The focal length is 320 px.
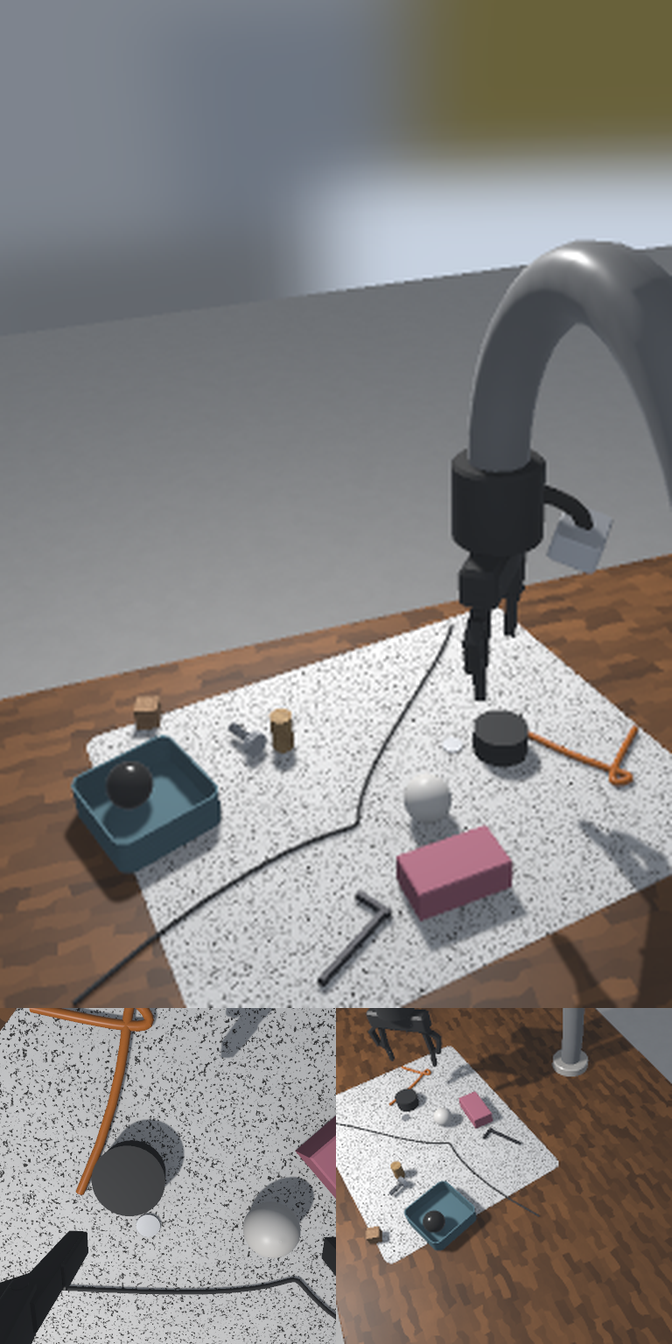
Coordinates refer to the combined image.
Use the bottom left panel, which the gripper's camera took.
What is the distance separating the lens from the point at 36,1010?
0.732 ft

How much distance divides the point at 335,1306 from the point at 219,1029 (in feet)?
0.85

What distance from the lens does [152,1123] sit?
247 mm

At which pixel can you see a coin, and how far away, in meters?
[148,1225], 0.267 meters

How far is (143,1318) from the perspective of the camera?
0.29 metres

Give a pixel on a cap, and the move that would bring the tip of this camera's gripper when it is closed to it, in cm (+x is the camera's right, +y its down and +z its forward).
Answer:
(130, 1177), offset (-4.2, -2.6, 10.4)

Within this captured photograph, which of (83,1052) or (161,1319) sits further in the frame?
(161,1319)

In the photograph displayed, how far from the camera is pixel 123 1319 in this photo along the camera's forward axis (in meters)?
0.29

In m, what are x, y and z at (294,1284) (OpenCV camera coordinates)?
(0.112, 0.097, 0.281)

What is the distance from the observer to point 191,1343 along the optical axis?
11.73 inches

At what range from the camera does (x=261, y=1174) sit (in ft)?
0.84

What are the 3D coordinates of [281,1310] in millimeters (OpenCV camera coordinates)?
(103, 122, 288)

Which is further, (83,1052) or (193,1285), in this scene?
(193,1285)

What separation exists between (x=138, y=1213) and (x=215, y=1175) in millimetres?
69

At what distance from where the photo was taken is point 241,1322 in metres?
0.29

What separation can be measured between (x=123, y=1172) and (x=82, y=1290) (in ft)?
0.40

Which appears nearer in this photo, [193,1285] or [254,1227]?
[254,1227]

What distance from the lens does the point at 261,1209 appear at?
0.24m

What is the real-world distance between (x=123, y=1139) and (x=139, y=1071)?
5.2 centimetres

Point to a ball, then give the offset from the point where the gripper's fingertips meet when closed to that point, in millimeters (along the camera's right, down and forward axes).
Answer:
[271, 1229], offset (58, 11, 97)
